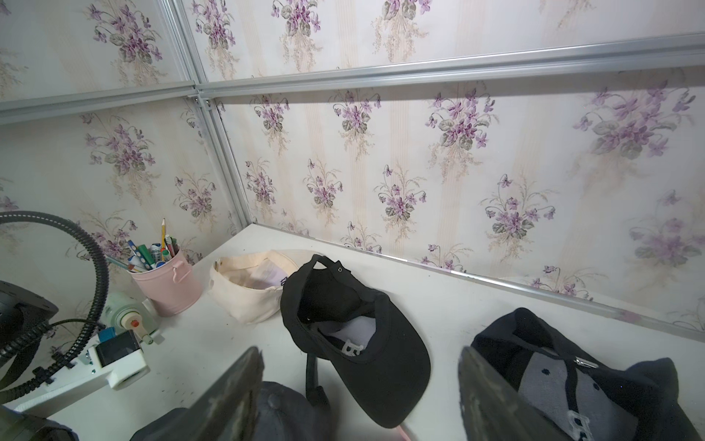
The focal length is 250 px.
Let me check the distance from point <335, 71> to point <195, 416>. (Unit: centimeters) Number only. 51.4
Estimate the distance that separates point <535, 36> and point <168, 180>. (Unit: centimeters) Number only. 81.7
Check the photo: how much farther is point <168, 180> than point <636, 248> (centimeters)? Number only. 22.1
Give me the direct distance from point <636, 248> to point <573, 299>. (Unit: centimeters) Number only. 12.9
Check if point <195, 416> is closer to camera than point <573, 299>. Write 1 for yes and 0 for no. 1
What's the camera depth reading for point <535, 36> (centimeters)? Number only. 36.0
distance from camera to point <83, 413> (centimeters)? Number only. 38.1
